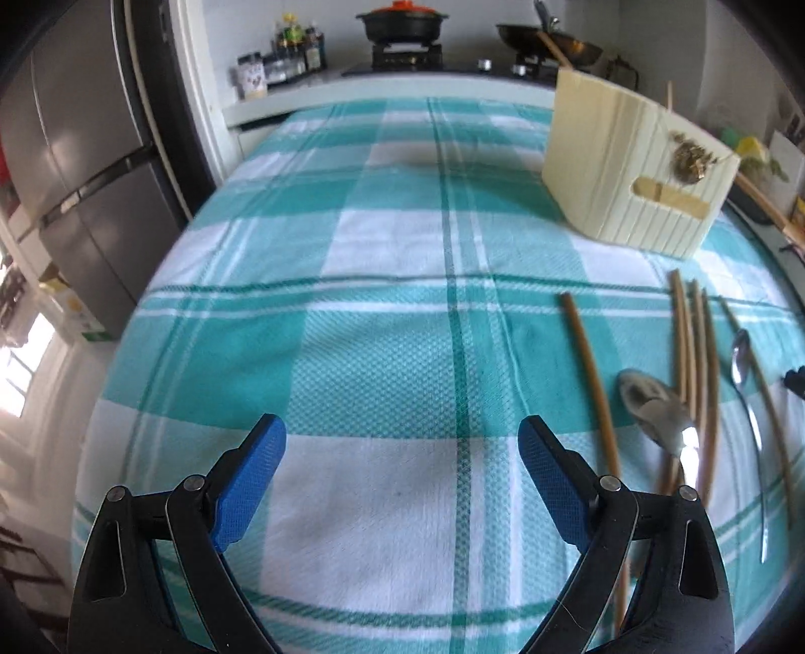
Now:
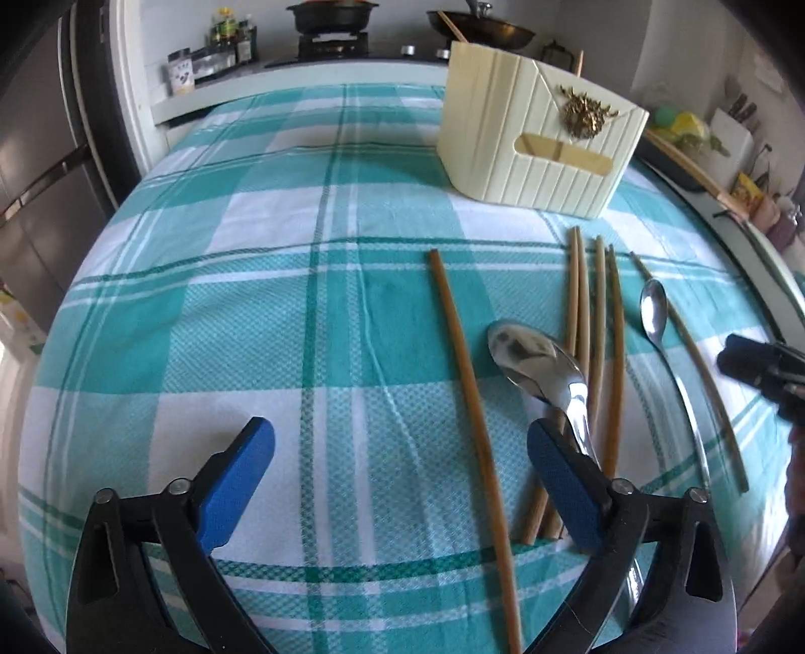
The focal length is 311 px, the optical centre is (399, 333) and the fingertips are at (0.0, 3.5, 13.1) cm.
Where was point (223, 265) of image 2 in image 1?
[349, 292]
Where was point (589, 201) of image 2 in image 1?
[686, 243]
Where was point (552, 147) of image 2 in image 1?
[655, 188]
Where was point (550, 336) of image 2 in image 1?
[665, 385]
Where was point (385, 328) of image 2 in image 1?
[531, 375]
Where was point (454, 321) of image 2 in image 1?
[592, 370]
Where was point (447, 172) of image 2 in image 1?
[558, 205]
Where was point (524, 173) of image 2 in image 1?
[636, 215]
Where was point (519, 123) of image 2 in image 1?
[638, 166]
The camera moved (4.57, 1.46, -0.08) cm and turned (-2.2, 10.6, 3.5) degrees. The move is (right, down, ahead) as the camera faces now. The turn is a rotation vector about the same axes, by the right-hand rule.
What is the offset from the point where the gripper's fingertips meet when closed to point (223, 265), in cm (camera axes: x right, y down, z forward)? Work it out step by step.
In image 1: (349, 292)
Lens distortion: too large to triangulate
Depth by eye ≈ 16.7 cm
Right of the camera ≈ -10.9 cm
Down from the camera ≈ -4.2 cm
From the fingertips = (right, down, depth) - fingertips = (-10.9, -4.2, 16.7) - (0.0, 3.5, 13.1) = (-10.9, -7.7, 3.6) cm
Between the fingers? no
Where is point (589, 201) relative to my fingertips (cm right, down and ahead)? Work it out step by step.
In image 1: (686, 243)
Lens distortion: too large to triangulate
Depth by eye ≈ 22.1 cm
Right of the camera ≈ 16.9 cm
Down from the camera ≈ -11.7 cm
From the fingertips = (right, down, depth) - fingertips = (16.9, -11.7, 22.1) - (0.0, 3.5, 13.1) = (16.9, -15.2, 9.0) cm
Between the fingers? no
